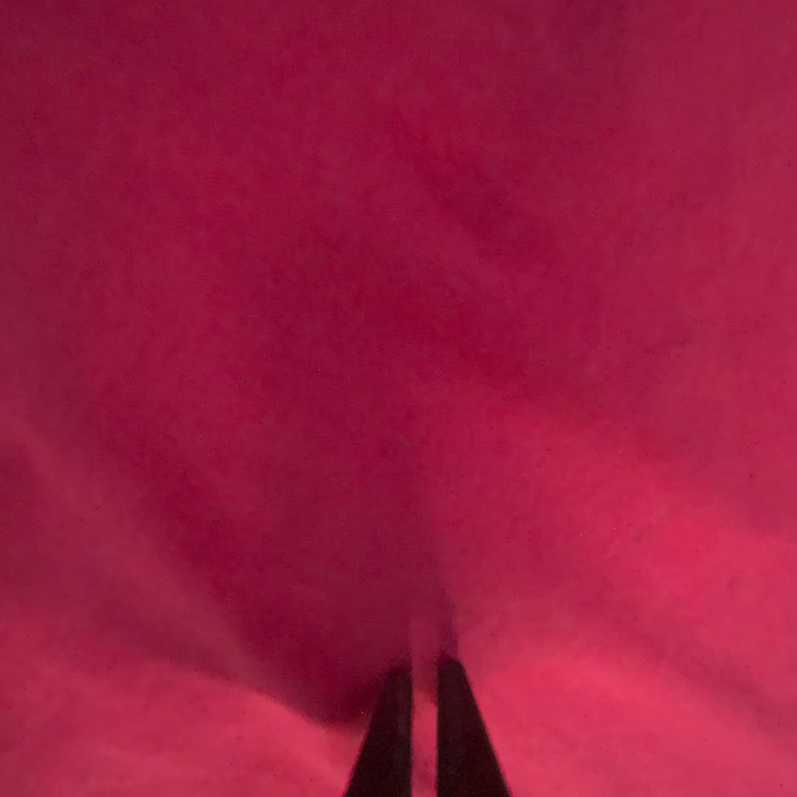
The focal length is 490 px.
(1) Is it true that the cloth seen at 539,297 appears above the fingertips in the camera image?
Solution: yes
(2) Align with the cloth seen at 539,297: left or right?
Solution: right
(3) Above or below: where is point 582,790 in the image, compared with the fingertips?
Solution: below
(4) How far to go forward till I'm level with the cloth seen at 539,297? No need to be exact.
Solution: approx. 0.01 m
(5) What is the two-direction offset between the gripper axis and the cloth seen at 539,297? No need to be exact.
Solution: 0.02 m to the right / 0.07 m up
